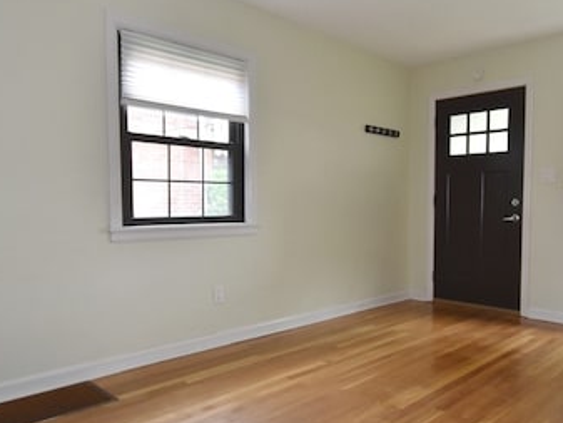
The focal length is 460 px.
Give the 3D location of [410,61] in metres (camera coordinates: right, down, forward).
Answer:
(1.40, -1.62, 4.82)

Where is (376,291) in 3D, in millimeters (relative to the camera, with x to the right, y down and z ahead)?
(1027, 846, 4774)

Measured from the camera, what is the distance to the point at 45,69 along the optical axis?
2843 mm

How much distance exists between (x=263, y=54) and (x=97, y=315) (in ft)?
7.40

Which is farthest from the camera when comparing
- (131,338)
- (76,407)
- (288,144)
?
(288,144)

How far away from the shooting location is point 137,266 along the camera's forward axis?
320 centimetres

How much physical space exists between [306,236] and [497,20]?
2438 millimetres

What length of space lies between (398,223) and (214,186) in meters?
2.27

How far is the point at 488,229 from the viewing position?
439cm

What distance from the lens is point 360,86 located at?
4540 millimetres

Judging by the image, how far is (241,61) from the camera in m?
3.65

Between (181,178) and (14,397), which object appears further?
(181,178)

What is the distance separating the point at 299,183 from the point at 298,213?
26 centimetres

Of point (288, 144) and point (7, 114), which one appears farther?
point (288, 144)

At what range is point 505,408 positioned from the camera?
227cm

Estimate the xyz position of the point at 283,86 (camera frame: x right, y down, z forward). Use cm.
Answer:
(4, -105, 392)

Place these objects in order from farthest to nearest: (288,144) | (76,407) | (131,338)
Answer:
(288,144), (131,338), (76,407)

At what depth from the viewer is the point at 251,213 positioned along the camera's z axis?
3.74m

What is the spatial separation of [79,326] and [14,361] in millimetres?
348

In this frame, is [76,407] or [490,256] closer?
[76,407]

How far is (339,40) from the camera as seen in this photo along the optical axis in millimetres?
4340

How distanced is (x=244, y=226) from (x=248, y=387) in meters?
1.30

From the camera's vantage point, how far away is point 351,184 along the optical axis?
4499mm
